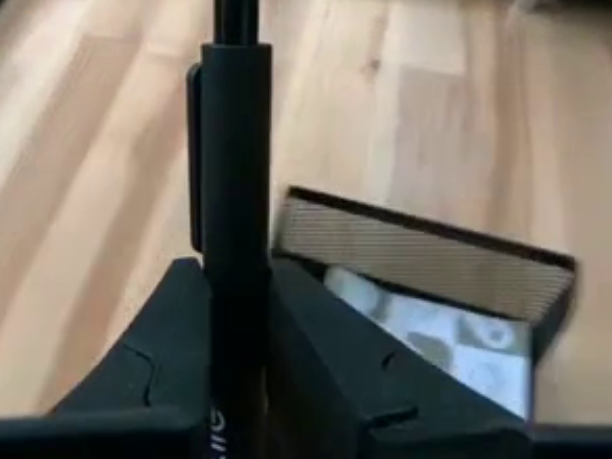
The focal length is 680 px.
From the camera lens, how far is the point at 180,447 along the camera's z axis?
36 mm

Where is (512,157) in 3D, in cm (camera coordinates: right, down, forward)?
(9.8, -3.6, 34.5)

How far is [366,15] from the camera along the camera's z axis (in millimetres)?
407

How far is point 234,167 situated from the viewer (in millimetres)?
94

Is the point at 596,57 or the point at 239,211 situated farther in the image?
the point at 596,57

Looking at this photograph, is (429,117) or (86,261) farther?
(429,117)

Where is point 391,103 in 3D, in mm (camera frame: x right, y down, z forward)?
(44, -67, 363)

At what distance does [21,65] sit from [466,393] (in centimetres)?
35.4

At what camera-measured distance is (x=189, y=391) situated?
0.07m

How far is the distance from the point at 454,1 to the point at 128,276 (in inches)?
10.50

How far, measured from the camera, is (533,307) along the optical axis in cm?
26.4

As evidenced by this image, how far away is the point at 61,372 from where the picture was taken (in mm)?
257

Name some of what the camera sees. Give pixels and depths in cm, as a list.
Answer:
- thin dark pen (230,134): 9.3 cm

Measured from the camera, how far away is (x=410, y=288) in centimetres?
27.7

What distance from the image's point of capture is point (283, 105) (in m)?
0.36

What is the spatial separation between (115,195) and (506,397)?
0.601 feet

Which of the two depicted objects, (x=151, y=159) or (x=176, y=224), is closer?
(x=176, y=224)

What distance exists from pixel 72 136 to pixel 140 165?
4.2 cm
